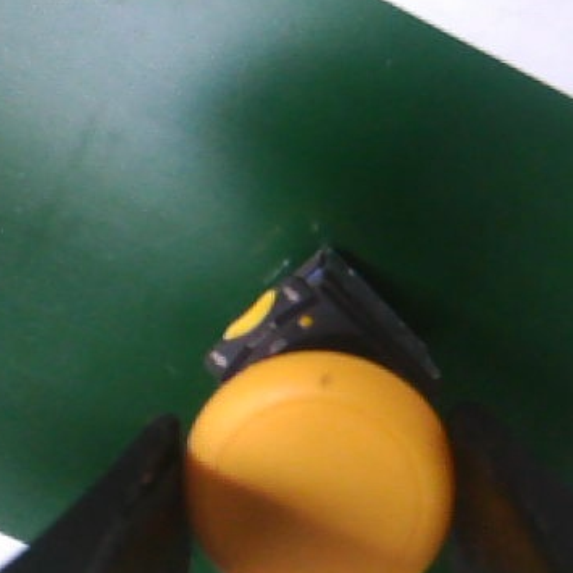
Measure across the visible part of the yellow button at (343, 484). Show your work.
Actual size ≈ 3.4 cm
Endpoints: (186, 484), (452, 484)
Size in pixels = 452 - 186 = 266 px
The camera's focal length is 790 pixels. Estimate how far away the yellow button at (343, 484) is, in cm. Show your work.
Depth = focal length * actual size / size in pixels = 790 * 3.4 / 266 = 10.1 cm
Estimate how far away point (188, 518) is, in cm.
10.2
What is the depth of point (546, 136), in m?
0.18
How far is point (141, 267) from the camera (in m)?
0.18
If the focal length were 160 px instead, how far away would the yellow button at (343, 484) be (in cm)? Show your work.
Depth = focal length * actual size / size in pixels = 160 * 3.4 / 266 = 2.0 cm
